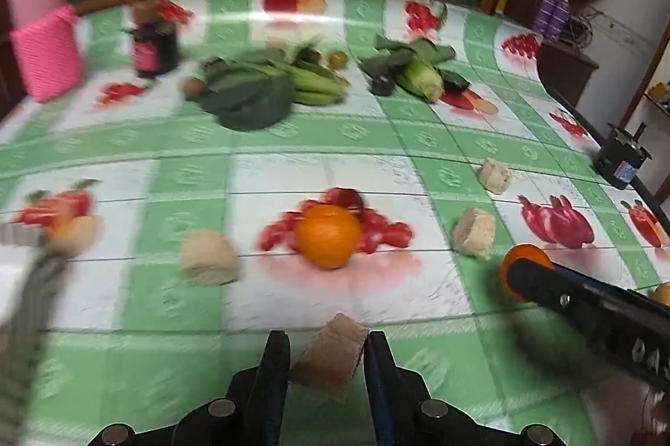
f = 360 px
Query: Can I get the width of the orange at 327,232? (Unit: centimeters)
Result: 3.2 centimeters
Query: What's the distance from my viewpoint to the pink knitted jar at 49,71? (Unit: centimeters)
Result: 26.7 centimeters
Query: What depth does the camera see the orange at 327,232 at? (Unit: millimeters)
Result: 177 millimeters
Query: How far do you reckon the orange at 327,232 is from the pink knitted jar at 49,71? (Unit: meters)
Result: 0.381 meters
